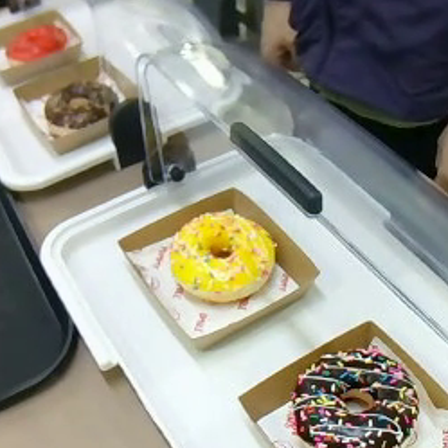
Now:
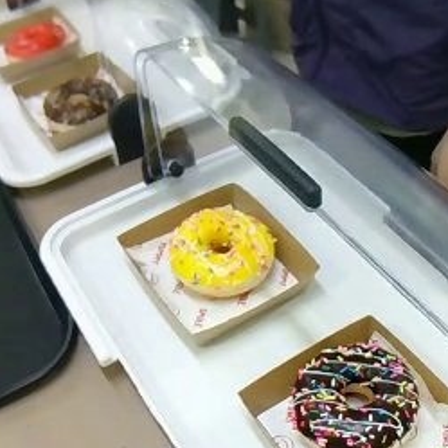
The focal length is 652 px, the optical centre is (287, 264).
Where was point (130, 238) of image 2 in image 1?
[131, 242]
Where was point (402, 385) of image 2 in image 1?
[401, 391]
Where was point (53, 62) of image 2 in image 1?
[54, 65]
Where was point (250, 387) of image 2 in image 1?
[250, 392]
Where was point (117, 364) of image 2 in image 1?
[117, 368]
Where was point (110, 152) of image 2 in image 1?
[111, 155]
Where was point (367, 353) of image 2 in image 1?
[367, 359]
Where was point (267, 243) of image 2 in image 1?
[267, 248]
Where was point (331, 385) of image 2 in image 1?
[331, 391]
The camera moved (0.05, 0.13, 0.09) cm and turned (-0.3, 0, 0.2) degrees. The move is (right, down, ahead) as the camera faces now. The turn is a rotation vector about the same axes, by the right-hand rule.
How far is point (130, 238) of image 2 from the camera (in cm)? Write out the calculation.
Same point in image 1: (131, 242)
Lens distortion: small
With the camera's turn undone = (131, 242) rotated by (0.3, 0, -0.2) degrees = (131, 239)
Shift in x = 131 - 130 = 1 px, too small to triangulate
Estimated depth ≈ 59.5 cm
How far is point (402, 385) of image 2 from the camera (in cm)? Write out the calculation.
Same point in image 1: (401, 391)
Lens distortion: small
With the camera's turn undone = (401, 391) rotated by (0.3, 0, -0.2) degrees = (401, 387)
Shift in y = 387 - 385 = 2 px, too small to triangulate
Estimated depth ≈ 46.3 cm
